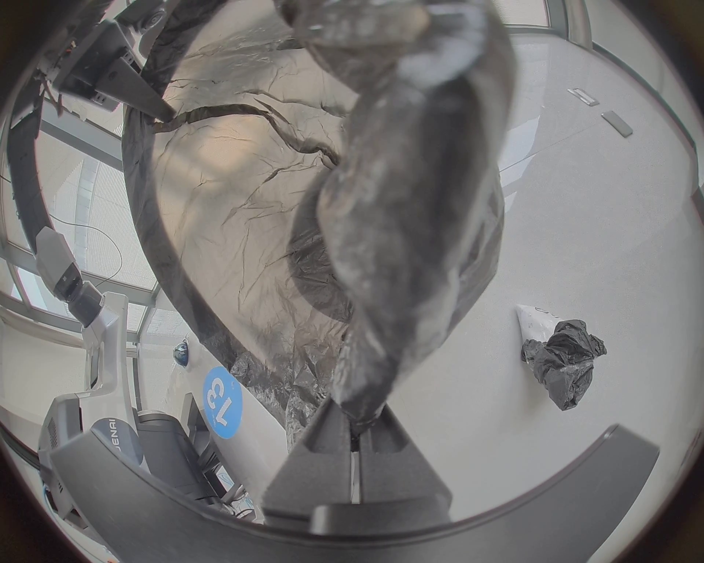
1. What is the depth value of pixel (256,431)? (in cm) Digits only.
16.9
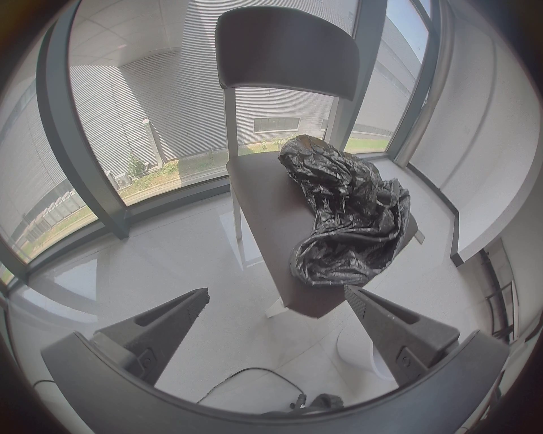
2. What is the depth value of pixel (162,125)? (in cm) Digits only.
48.7
